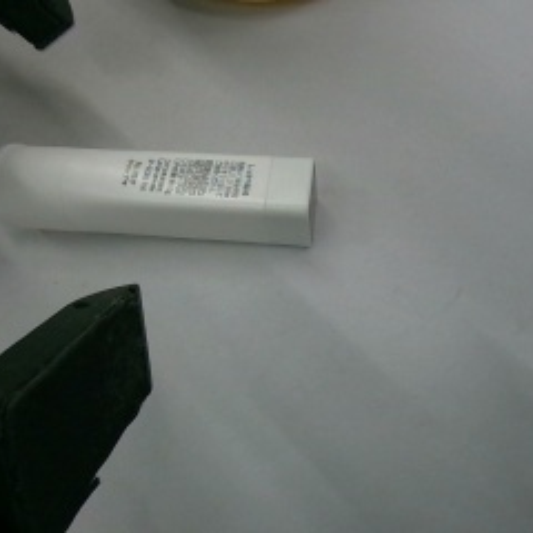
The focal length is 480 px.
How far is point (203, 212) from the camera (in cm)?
12.8
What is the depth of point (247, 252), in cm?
14.1
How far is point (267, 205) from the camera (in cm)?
12.6
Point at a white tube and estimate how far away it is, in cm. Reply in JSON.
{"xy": [72, 189], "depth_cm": 13.1}
